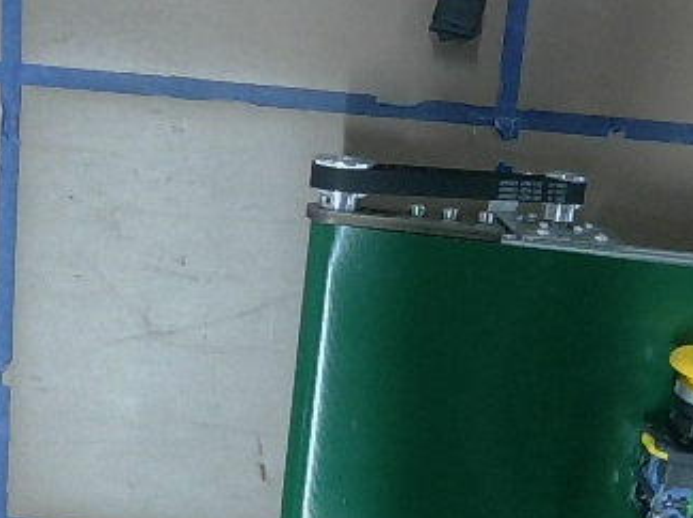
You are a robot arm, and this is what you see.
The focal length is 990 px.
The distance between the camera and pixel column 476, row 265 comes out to 42cm.
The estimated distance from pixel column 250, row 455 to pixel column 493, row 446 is 14cm.
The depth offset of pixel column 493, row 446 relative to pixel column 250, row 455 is -8cm.
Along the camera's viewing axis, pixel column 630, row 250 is 42cm out.
